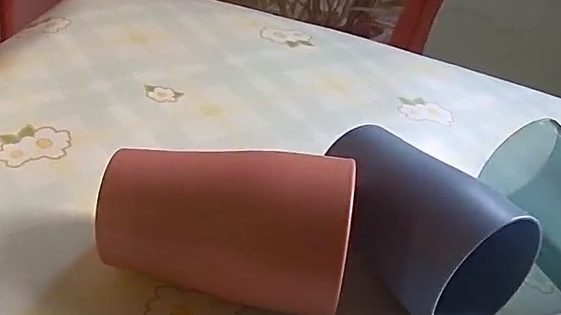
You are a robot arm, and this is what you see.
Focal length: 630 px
<question>How wide must the gripper open to fit around the pinkish-tan cup near <253, 228>?</question>
<answer>Around 0.060m, I'd say.</answer>
<question>Along the viewing direction, how far away is the pinkish-tan cup near <253, 228>?</question>
<answer>I'd estimate 0.244m.</answer>
